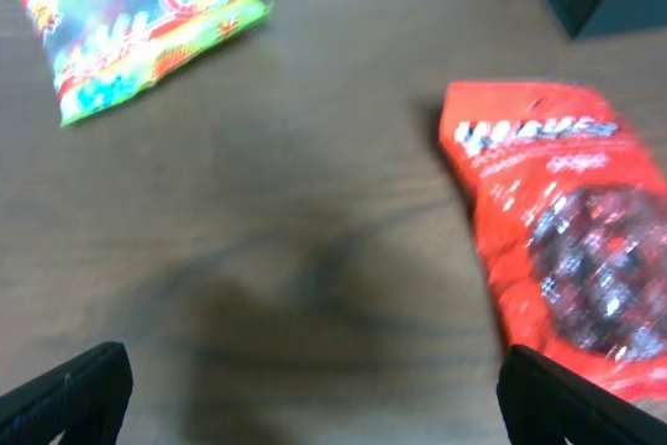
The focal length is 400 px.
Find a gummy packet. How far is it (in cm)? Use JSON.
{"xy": [589, 241], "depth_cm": 17.5}
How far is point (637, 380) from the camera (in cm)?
16.0
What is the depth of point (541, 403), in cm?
7.7
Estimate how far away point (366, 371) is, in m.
0.187
